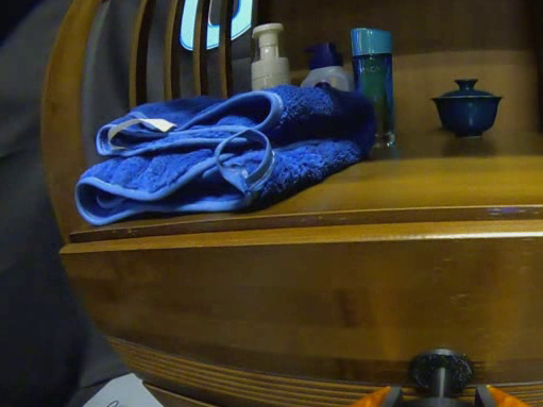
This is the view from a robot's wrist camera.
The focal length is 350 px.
Prompt: which one closer to camera, the teal bottle at column 372, row 79 or the drawer at column 455, row 307?
Response: When the teal bottle at column 372, row 79 and the drawer at column 455, row 307 are compared by distance to the camera, the closer is the drawer.

Prompt: Is it the pump bottle at column 270, row 54 or pixel column 213, row 373 that's farther from the camera?
Response: In terms of distance to the camera, between the pump bottle at column 270, row 54 and pixel column 213, row 373 the larger belongs to the pump bottle at column 270, row 54.

Prompt: Find the depth of the folded blue towel at column 221, row 148. Answer in cm. Round it.
Response: The distance between the lens and the folded blue towel at column 221, row 148 is 15 cm.

